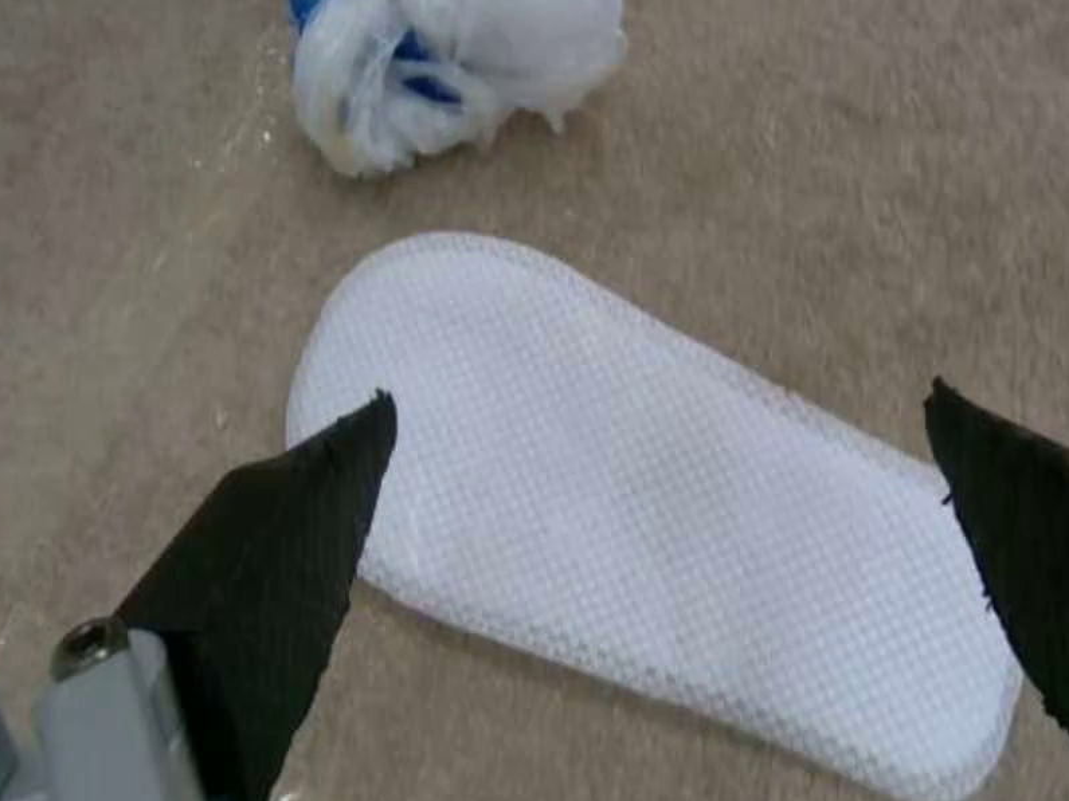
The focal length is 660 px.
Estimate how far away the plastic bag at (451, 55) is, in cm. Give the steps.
Real size: about 13.8 cm
Edge pixels: (296, 55), (622, 55)
Size in pixels = 622 - 296 = 326 px
Depth = focal length * real size / size in pixels = 660 * 13.8 / 326 = 27.9 cm
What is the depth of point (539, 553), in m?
0.233
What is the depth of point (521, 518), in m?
0.238
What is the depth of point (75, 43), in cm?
32.1
